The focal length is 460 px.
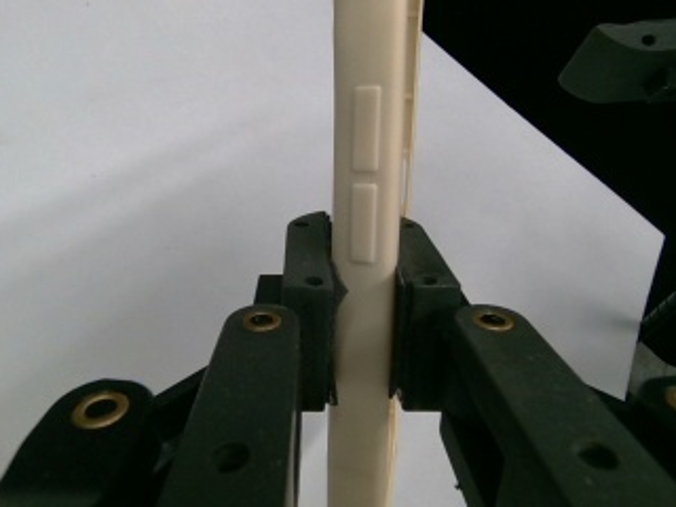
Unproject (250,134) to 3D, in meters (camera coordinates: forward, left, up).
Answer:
(0.296, 0.057, 0.078)

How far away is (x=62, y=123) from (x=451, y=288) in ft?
0.791

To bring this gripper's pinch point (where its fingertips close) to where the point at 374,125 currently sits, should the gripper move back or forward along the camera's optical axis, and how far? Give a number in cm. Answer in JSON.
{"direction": "back", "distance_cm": 3.1}

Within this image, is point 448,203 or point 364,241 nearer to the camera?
point 364,241

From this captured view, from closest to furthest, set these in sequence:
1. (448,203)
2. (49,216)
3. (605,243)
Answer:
1. (49,216)
2. (448,203)
3. (605,243)

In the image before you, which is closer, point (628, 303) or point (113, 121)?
point (113, 121)

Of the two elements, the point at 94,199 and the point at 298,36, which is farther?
the point at 298,36

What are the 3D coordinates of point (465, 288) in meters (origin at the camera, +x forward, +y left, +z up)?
(0.307, -0.084, -0.023)

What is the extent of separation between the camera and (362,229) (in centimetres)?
8.4

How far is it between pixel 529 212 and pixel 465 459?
354mm

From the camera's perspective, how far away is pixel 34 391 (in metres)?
0.170

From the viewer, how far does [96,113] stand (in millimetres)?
252

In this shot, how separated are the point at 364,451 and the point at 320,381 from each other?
0.023m

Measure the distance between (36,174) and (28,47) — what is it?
95 millimetres

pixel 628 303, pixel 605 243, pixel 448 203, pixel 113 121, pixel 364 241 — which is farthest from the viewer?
pixel 605 243

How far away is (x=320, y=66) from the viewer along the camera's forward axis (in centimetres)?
37.3

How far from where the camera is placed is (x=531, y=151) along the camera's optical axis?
1.476 feet

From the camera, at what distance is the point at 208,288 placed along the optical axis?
0.225 meters

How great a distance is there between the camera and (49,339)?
0.181m

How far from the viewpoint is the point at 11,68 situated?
0.797 ft

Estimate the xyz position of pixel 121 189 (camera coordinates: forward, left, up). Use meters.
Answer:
(0.233, 0.113, 0.034)

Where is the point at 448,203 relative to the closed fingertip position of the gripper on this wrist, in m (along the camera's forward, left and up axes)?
(0.237, -0.078, 0.039)

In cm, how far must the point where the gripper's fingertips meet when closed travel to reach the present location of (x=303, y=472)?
12.8

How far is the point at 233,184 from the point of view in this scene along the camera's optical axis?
267mm

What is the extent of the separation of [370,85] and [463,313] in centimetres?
4.2

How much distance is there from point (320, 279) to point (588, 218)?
0.413 metres

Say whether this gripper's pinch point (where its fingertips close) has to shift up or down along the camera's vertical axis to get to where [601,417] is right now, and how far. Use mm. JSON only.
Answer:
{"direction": "down", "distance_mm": 17}
